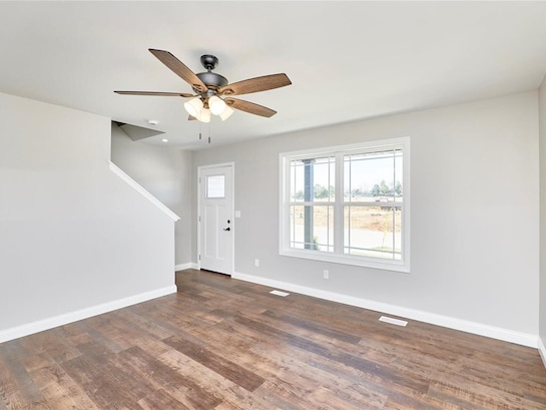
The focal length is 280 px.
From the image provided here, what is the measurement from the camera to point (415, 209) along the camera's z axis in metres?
3.17

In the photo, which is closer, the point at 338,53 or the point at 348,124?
the point at 338,53

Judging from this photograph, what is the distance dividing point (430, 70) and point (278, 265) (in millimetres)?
3235

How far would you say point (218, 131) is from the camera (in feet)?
13.7

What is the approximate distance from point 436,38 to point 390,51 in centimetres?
28

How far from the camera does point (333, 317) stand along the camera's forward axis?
328 centimetres

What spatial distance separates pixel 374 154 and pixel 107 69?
2970 mm

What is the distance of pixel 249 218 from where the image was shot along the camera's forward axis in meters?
4.79

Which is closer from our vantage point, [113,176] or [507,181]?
[507,181]

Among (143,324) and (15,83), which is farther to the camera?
(143,324)

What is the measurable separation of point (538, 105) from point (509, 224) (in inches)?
43.9

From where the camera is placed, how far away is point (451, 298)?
295 cm

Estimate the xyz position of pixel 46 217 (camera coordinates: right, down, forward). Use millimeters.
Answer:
(-2402, 127, 3028)

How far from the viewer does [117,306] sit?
3572 mm

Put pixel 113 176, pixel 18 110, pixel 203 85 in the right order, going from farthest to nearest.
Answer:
pixel 113 176
pixel 18 110
pixel 203 85

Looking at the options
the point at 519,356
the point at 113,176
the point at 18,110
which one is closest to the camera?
the point at 519,356

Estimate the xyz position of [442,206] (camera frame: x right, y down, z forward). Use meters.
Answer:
(1.87, 0.01, 3.00)

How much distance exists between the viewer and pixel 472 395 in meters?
1.92

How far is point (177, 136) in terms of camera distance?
4534 mm

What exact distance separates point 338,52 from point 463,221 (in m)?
2.19

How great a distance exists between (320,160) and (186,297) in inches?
108

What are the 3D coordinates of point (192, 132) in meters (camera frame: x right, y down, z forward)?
(-1.21, -1.09, 4.25)

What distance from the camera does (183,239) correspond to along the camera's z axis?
573cm
